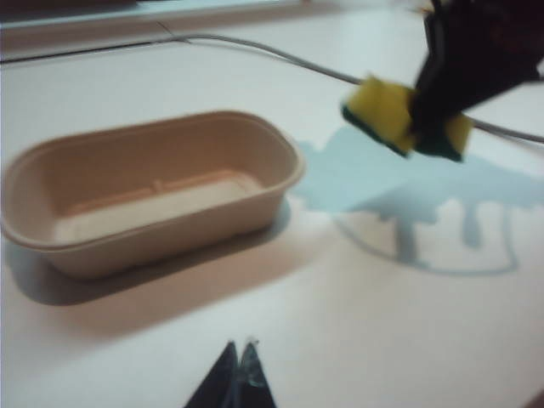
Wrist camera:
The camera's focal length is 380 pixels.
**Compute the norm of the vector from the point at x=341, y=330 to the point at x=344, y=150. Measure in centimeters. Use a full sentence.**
The point at x=341, y=330 and the point at x=344, y=150 sit about 19.0 cm from each other.

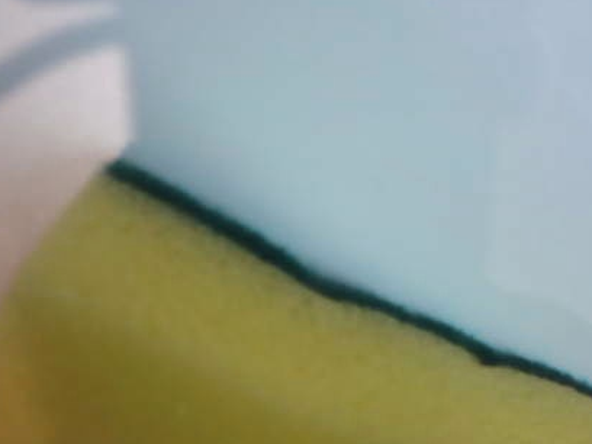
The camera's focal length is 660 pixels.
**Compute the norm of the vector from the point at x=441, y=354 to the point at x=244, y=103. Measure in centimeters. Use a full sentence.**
The point at x=441, y=354 and the point at x=244, y=103 sit about 4.2 cm from each other.

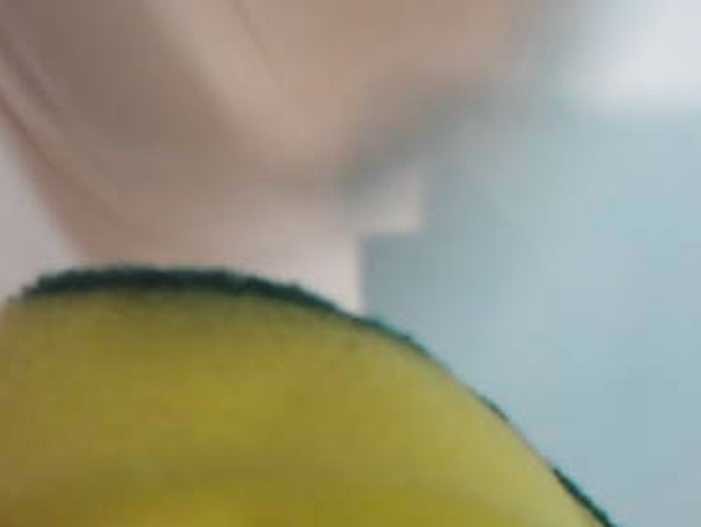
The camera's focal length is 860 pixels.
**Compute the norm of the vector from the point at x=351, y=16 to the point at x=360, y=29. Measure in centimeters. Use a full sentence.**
The point at x=351, y=16 and the point at x=360, y=29 sit about 0.3 cm from each other.

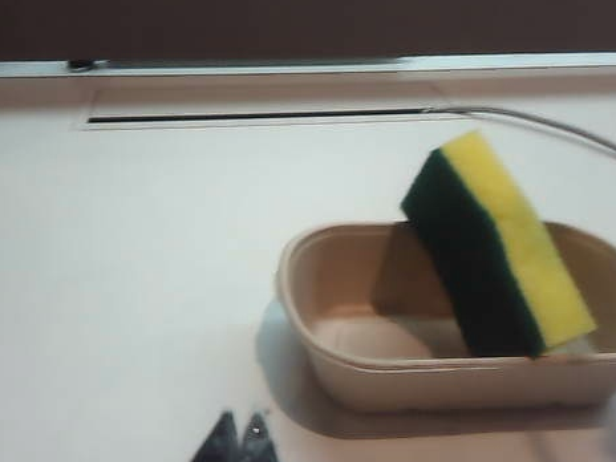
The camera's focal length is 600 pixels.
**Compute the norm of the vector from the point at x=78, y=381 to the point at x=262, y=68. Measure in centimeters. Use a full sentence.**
The point at x=78, y=381 and the point at x=262, y=68 sit about 47.0 cm from each other.

